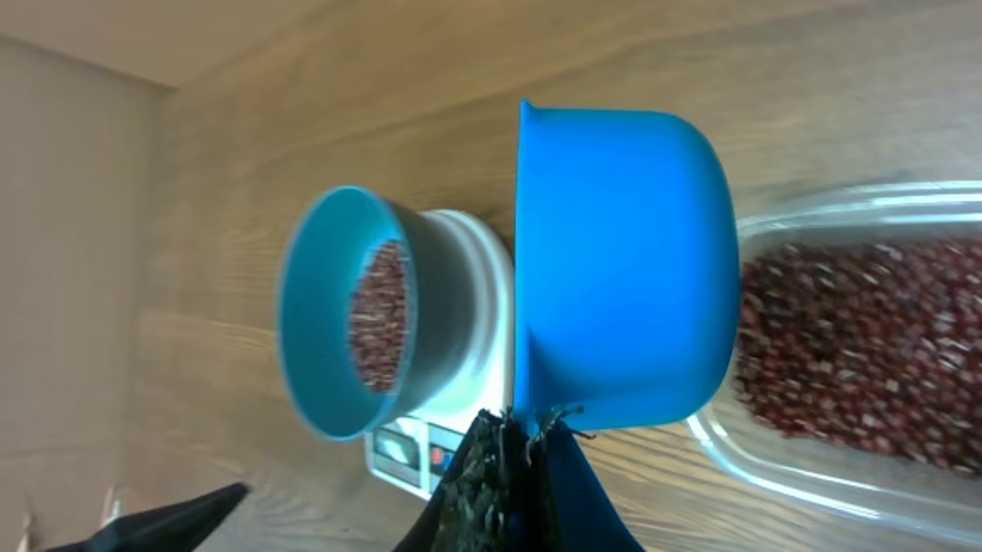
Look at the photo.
What is the projected distance from the fingertips to the scale at [412, 443] along the approach direction in m?
Close to 0.254 meters.
lateral delta fingertips to the scale at [412, 443]
In m, please.
Something like 0.097 meters to the left.
